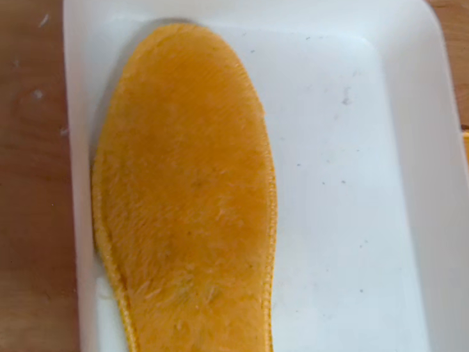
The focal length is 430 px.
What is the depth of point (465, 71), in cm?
29.2
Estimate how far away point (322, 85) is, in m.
0.24
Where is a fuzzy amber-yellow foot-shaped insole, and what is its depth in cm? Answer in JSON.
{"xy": [185, 193], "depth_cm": 18.5}
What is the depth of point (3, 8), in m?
0.18
